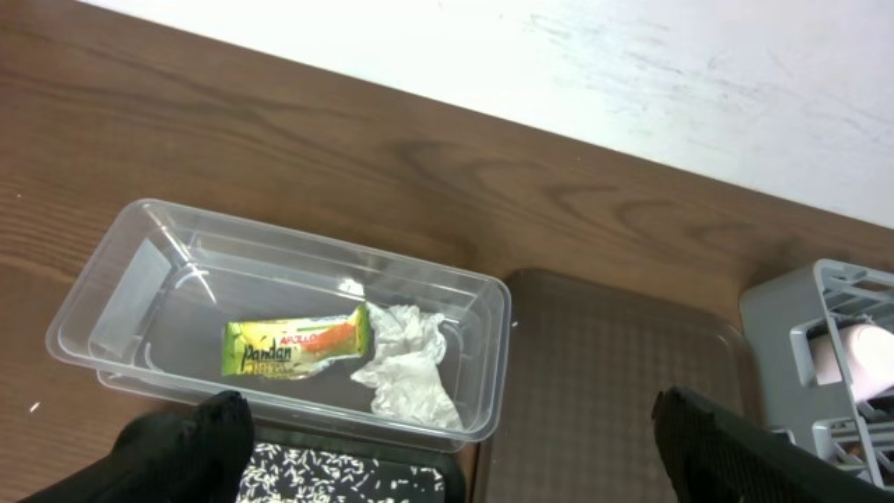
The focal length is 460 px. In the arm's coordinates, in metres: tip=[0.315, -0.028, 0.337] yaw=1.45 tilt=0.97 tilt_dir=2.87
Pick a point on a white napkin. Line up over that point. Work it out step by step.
White napkin: pixel (404, 366)
Going straight down, the gripper lands at: (361, 477)
Error right in the picture ≈ 0.028 m
Error up in the picture ≈ 0.087 m
Picture right, in the arm's axes = (cos(yaw), sin(yaw)) = (cos(1.45), sin(1.45)) = (0.121, 0.993)
Picture up, in the arm's axes = (-sin(yaw), cos(yaw)) = (-0.993, 0.121)
Move = error right × picture right + error up × picture up = 0.028 × (0.121, 0.993) + 0.087 × (-0.993, 0.121) = (-0.083, 0.038) m
Target = tip + move = (0.315, -0.028) + (-0.083, 0.038) = (0.232, 0.010) m
Distance to move = √((-0.083)² + 0.038²) = 0.091 m
Lined up already (within 0.02 m)? 0.091 ≥ 0.02, so no
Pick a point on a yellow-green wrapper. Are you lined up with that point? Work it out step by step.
Yellow-green wrapper: pixel (296, 347)
Going straight down, the gripper lands at: (361, 477)
Error right in the picture ≈ -0.069 m
Error up in the picture ≈ 0.105 m
Picture right, in the arm's axes = (cos(yaw), sin(yaw)) = (cos(1.45), sin(1.45)) = (0.121, 0.993)
Picture up, in the arm's axes = (-sin(yaw), cos(yaw)) = (-0.993, 0.121)
Move = error right × picture right + error up × picture up = -0.069 × (0.121, 0.993) + 0.105 × (-0.993, 0.121) = (-0.113, -0.056) m
Target = tip + move = (0.315, -0.028) + (-0.113, -0.056) = (0.202, -0.084) m
Distance to move = √((-0.113)² + (-0.056)²) = 0.126 m
Lined up (within 0.02 m)? 0.126 ≥ 0.02, so no
